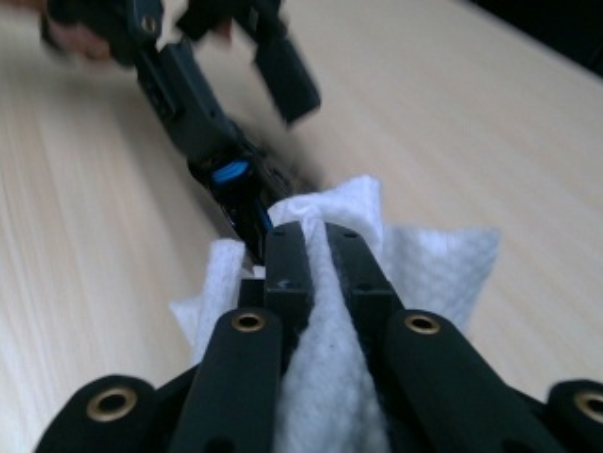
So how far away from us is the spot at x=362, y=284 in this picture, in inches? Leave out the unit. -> 3.0
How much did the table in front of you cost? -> I can't tell from the photo how much the table cost.
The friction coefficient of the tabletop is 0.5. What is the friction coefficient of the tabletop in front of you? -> The tabletop's friction coefficient is 0.5.
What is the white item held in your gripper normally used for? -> Wiping and cleaning surfaces
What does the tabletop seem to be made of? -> The tabletop seems to be made of light-coloured wood or a wood-look laminate.
